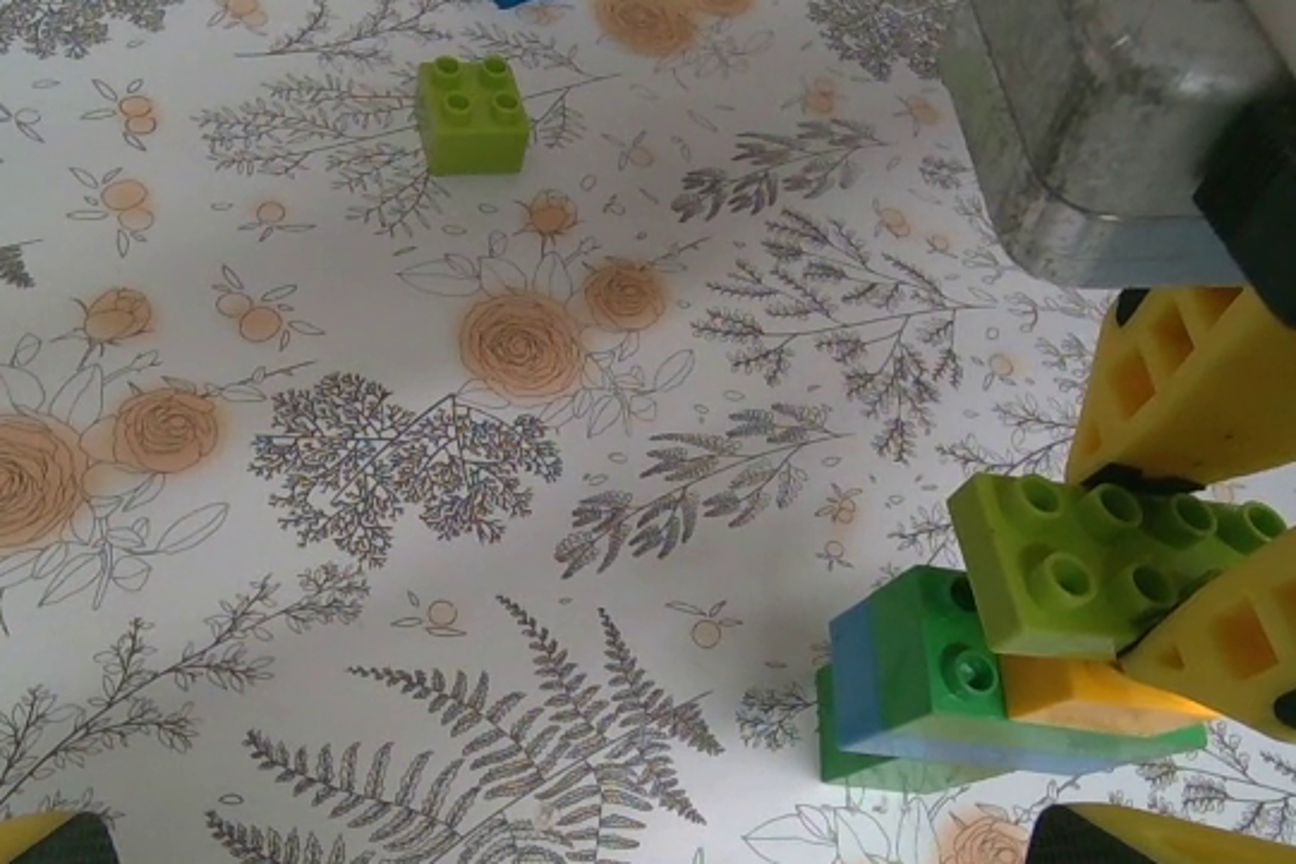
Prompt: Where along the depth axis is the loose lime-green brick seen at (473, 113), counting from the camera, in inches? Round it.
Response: 12

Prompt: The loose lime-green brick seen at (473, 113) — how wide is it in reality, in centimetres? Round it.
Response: 4

